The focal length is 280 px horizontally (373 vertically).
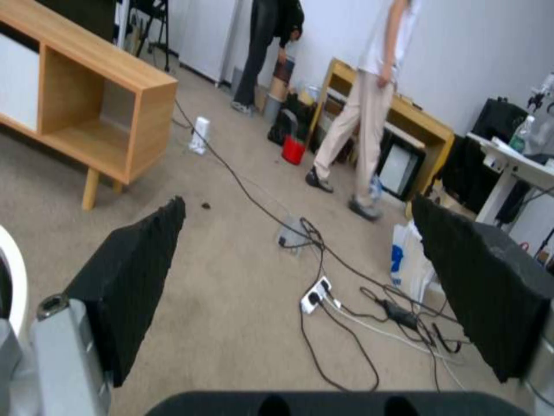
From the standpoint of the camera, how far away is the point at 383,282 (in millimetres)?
1566

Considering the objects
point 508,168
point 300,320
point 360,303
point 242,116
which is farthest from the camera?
point 242,116

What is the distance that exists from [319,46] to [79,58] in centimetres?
333.8

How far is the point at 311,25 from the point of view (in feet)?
11.952

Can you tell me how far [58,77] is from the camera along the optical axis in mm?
894

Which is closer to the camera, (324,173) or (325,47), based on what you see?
(324,173)

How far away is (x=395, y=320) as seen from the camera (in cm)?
132.5

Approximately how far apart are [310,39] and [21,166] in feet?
11.099

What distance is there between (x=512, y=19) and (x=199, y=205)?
167.34 inches

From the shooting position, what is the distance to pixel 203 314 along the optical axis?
879mm

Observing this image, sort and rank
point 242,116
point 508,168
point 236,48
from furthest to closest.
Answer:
point 236,48 > point 242,116 > point 508,168

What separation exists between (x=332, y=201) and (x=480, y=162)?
3.173 ft

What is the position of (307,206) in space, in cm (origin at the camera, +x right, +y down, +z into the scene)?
(20.9, -0.8, 192.4)

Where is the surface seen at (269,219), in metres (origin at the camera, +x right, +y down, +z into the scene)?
(-0.041, 0.046, 1.543)

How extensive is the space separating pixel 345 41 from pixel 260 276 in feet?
10.739

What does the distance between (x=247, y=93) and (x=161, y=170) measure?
6.029 ft

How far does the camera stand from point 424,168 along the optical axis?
3.107 m

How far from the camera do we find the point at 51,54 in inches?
33.27

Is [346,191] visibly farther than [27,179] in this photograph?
Yes

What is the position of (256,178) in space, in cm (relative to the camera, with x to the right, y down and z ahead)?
(-14.0, -14.8, 189.8)

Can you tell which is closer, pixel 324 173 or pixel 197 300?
pixel 197 300

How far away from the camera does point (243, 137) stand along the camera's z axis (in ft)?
8.100

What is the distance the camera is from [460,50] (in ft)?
11.757
